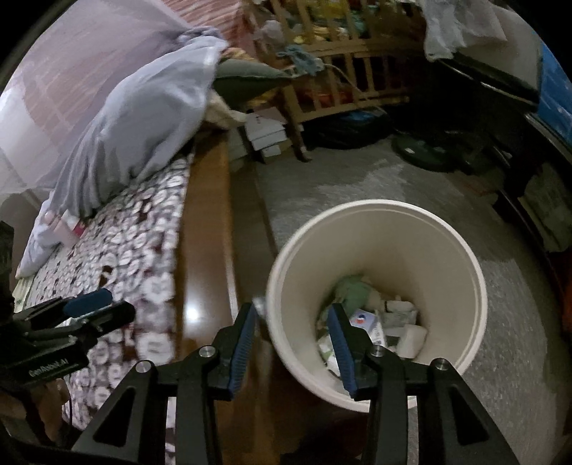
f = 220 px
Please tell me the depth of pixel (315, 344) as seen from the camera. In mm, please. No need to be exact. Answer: 373
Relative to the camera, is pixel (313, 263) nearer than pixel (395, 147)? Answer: Yep
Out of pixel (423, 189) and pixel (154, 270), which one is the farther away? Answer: pixel (423, 189)
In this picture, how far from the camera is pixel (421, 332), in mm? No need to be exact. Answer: 325
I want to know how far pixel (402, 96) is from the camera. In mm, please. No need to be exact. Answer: 739
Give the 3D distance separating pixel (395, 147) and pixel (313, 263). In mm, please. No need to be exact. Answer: 884
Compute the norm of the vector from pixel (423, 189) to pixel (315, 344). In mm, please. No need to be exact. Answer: 714
